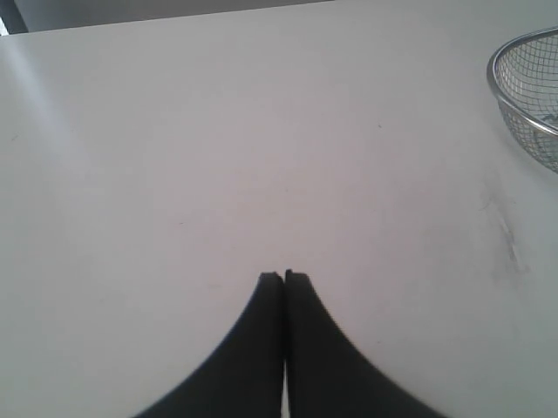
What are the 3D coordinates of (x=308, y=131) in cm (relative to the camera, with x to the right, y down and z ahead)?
(3.0, -5.7, 41.7)

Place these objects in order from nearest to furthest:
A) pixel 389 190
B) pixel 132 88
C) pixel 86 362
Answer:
pixel 86 362
pixel 389 190
pixel 132 88

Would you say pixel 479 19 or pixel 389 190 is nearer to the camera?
pixel 389 190

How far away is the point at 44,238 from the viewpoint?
331 mm

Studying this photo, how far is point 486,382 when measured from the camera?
0.229m

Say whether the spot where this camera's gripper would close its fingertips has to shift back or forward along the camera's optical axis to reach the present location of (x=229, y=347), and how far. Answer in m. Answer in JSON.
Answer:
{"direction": "back", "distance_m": 0.039}

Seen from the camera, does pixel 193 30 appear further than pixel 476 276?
Yes

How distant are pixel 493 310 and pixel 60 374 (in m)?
0.256

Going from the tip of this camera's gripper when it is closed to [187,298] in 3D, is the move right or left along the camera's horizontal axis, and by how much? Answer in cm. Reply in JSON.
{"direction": "left", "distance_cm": 6.1}

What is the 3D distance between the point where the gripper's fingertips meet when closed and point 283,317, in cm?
2.8

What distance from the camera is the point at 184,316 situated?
27.1 cm

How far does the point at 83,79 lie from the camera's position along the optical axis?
537 mm

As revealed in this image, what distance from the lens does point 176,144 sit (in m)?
0.416

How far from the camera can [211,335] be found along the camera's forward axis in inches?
10.24

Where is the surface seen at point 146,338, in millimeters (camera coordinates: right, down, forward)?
(-79, 90, 261)

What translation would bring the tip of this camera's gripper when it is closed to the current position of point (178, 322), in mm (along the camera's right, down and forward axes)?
(-63, 51, 148)

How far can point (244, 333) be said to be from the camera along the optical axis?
85mm

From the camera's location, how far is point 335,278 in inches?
11.19

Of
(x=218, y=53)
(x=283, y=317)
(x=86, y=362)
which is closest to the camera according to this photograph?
(x=283, y=317)

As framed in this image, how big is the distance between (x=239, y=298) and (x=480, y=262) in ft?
0.529

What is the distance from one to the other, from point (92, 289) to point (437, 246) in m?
0.237

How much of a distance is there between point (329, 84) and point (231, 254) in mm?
259

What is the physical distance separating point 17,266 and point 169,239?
10.7cm

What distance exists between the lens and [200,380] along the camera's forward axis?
0.230 ft

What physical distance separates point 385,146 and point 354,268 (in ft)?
0.471

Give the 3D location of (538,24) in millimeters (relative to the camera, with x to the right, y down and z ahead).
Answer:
(337, -214, 560)
